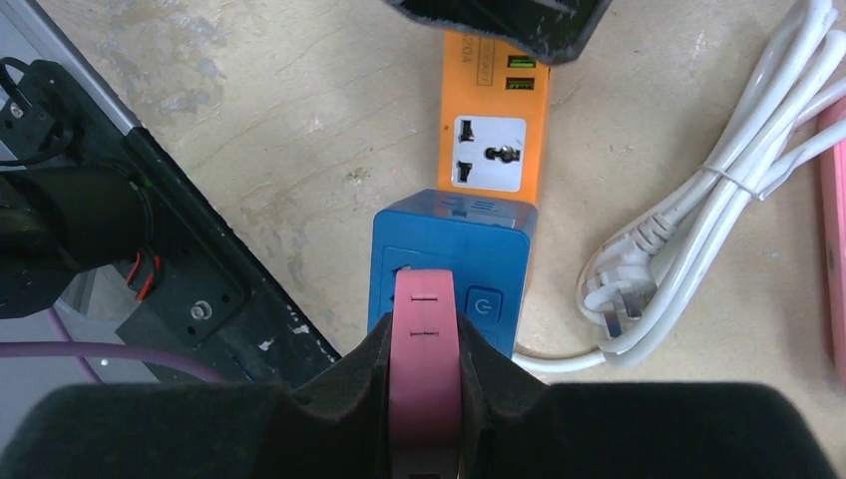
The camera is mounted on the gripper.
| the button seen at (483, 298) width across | 1.2 centimetres |
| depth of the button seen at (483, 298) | 15.9 centimetres |
